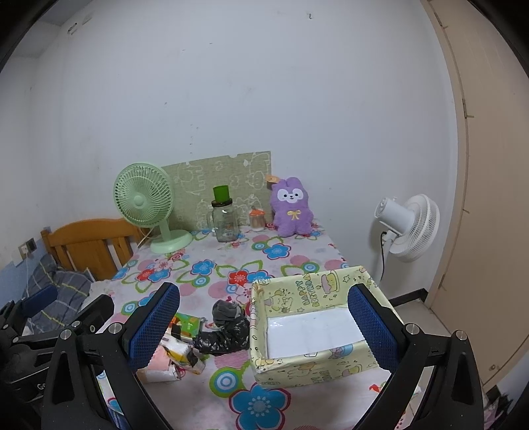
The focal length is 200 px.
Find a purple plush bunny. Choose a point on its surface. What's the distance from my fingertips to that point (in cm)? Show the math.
Where the fingertips would meet: pixel (264, 282), depth ≈ 12.9 cm
Purple plush bunny: pixel (289, 199), depth ≈ 69.0 cm
Forward = object depth - fingertip depth = 69.0 - 12.9 = 56.1 cm
Right of the fingertips ≈ 8.9 cm
Down from the fingertips ≈ -13.1 cm
Total distance = √(forward² + right² + down²) = √(56.1² + 8.9² + (-13.1)²) = 58.3 cm
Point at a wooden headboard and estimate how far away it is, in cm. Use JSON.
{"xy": [100, 232], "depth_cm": 76.7}
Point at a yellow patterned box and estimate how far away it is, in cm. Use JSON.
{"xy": [296, 294], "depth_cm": 33.1}
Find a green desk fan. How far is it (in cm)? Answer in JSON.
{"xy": [144, 199], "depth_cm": 53.5}
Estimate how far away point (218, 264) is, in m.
0.565
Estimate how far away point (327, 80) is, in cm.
61.1
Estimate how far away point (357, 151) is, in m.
0.727
